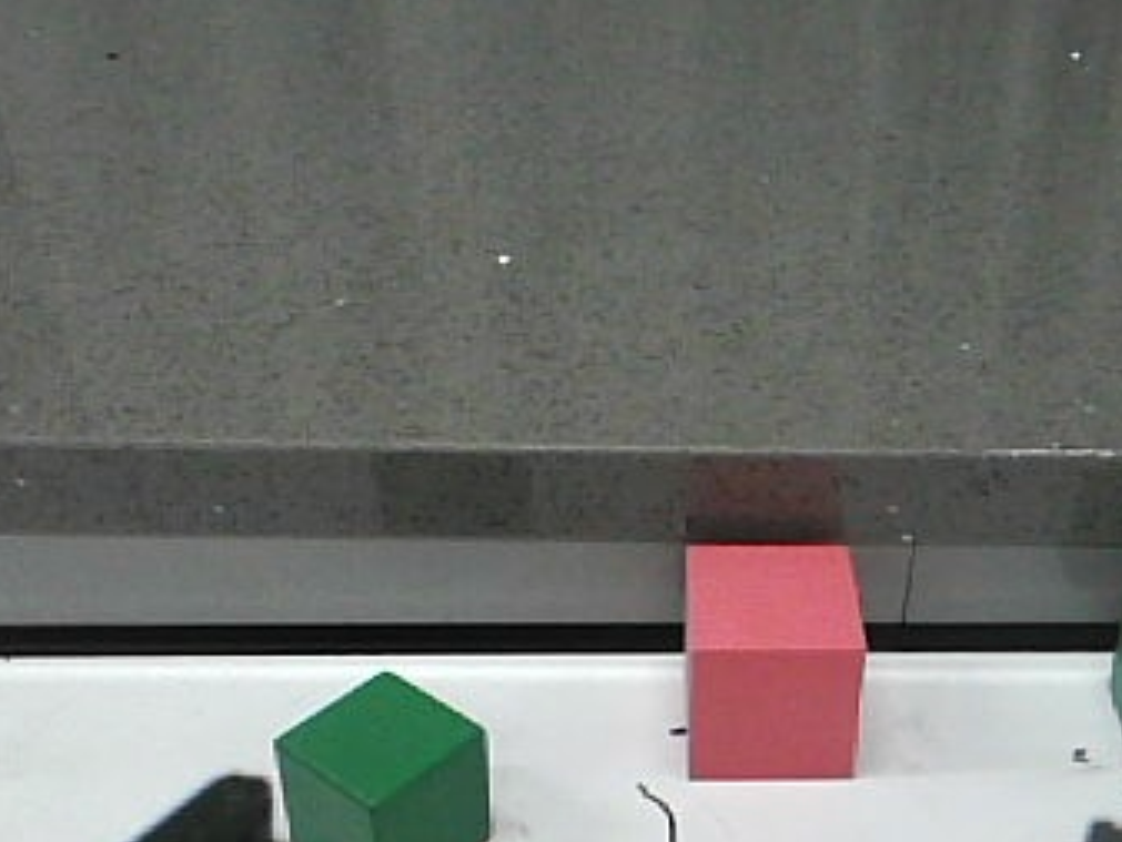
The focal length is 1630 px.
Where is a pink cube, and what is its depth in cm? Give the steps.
Pixel: (770, 607)
Opposite edges: (775, 547), (775, 777)
Size in the image = 777 − 547 = 230 px
True size ≈ 8.1 cm
Distance = focal length × true size / size in the image = 1630 × 8.1 / 230 = 57.4 cm
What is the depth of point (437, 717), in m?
0.524
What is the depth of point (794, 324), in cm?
65.4
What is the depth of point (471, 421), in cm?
58.9
